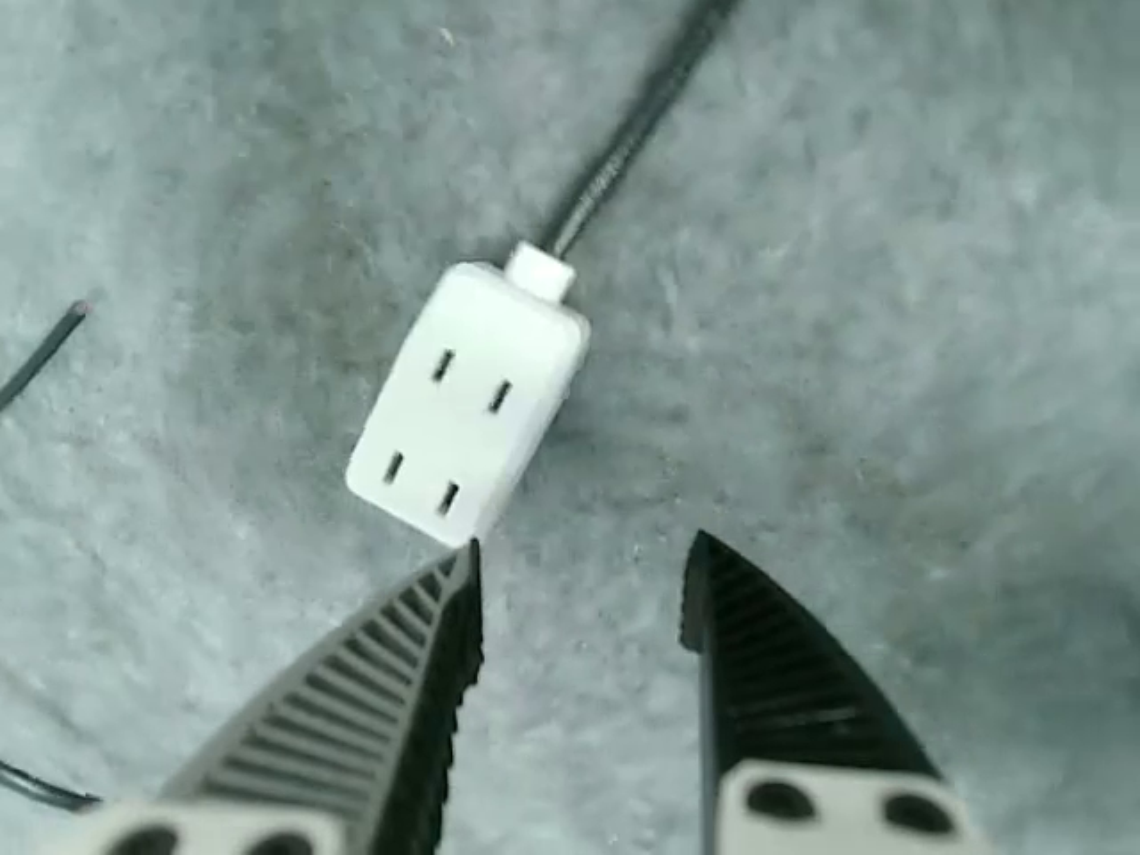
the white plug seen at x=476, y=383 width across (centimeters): 3.2
